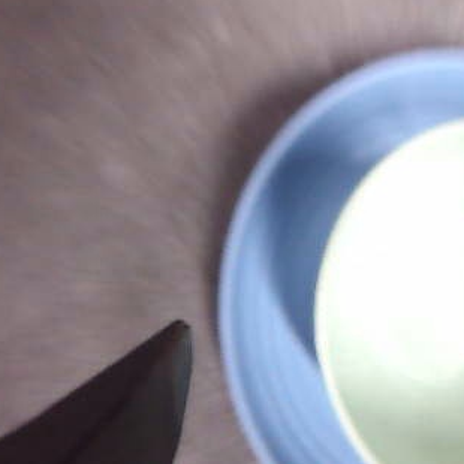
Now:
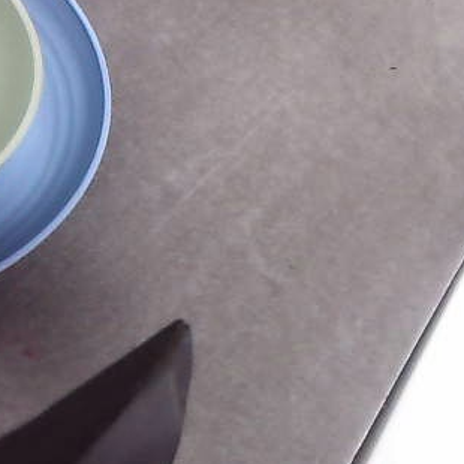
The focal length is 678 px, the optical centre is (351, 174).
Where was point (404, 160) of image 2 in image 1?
out of view
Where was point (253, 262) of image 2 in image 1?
out of view
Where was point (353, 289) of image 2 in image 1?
out of view
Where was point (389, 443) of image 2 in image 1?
out of view
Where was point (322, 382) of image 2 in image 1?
out of view
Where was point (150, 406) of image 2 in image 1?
on the gripper
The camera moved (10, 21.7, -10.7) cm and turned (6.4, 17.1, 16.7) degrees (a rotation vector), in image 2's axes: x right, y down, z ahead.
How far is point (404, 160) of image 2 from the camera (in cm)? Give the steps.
Same point in image 1: out of view, so can't triangulate
Depth ~ 42.0 cm
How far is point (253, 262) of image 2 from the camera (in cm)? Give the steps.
Same point in image 1: out of view, so can't triangulate
Depth ~ 34.6 cm
